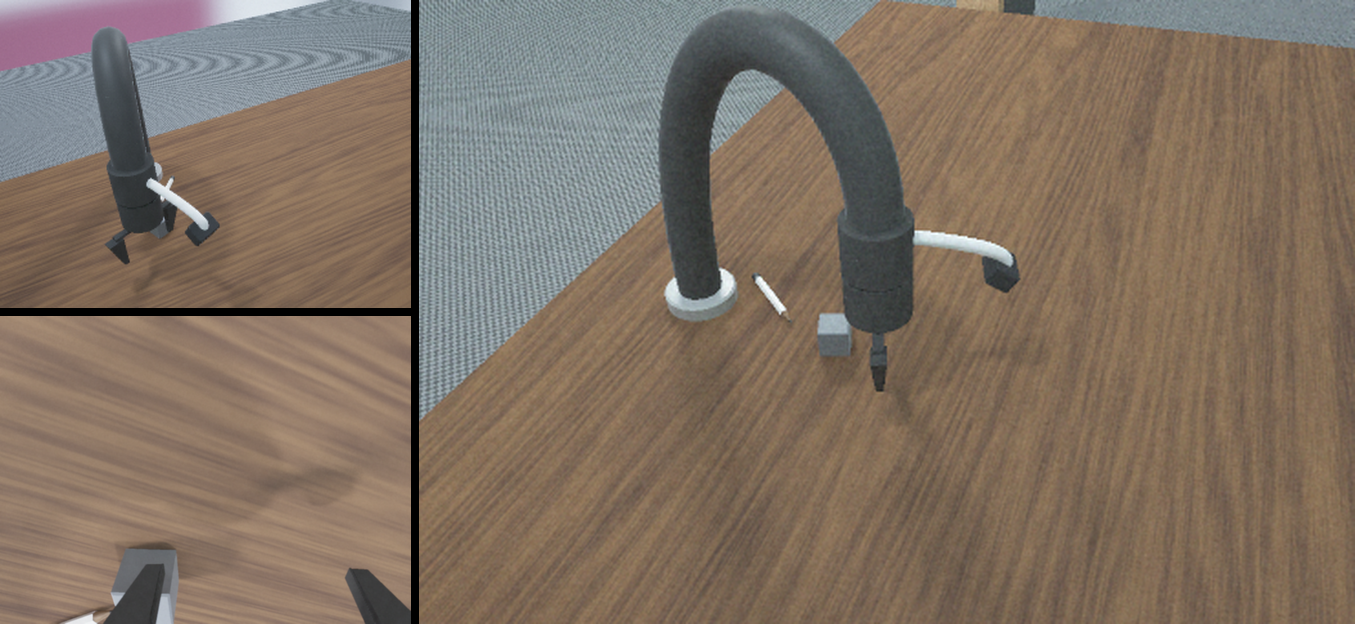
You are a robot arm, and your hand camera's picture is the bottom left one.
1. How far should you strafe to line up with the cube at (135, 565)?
left: 7.2 cm
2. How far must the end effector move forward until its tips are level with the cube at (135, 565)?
about 2.9 cm
